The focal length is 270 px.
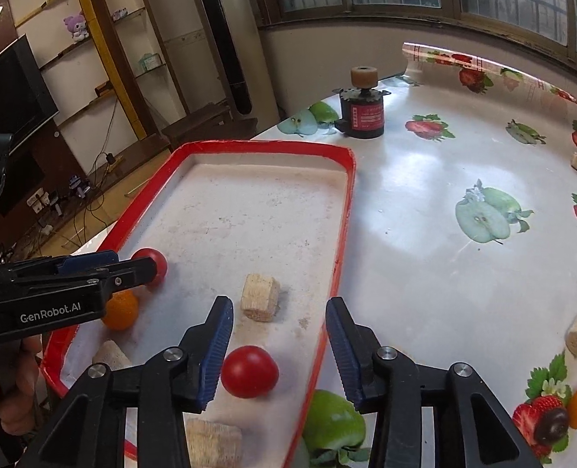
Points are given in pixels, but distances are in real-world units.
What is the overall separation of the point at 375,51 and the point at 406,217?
4.714 feet

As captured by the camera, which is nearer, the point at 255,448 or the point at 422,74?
the point at 255,448

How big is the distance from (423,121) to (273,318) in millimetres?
351

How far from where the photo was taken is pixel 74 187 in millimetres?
1292

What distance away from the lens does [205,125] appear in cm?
133.0

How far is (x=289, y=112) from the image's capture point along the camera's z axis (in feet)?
6.860

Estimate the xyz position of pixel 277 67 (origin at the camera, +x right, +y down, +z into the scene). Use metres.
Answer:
(-0.073, -1.311, 1.803)

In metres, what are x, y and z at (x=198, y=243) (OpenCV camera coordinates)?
(-0.081, 0.009, 0.230)

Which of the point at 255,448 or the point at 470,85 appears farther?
the point at 470,85

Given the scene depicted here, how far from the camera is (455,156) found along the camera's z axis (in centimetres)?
26.9

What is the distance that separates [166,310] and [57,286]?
0.106 m

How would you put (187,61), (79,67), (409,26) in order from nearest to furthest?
1. (409,26)
2. (79,67)
3. (187,61)

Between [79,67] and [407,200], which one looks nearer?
[407,200]

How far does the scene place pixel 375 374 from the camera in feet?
0.239

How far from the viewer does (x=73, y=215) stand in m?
1.250

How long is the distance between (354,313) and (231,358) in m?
0.088

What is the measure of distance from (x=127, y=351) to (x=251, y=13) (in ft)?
6.635

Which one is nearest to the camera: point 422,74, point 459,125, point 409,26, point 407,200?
point 407,200

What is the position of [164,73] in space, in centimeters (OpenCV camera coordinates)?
(-89.5, -118.7, 153.9)

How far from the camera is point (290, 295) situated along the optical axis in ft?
0.617

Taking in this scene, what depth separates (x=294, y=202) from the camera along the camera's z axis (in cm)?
25.0

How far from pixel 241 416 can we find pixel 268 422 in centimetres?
1.7

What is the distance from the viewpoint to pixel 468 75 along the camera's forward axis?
0.376 m
